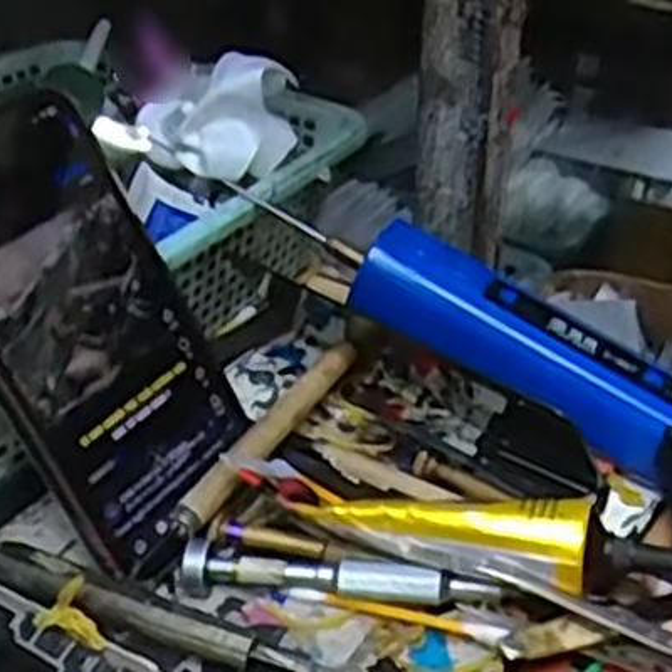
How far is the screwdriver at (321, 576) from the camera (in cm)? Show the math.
Edges: (177, 574), (503, 591)
Real size across the line of sight ≈ 9.9 cm
Size in pixels = sqrt((503 - 177)^2 + (591 - 574)^2) = 326 px
Focal length ≈ 1110 px
Distance from the camera = focal length * real size / size in pixels = 1110 * 9.9 / 326 = 33.7 cm
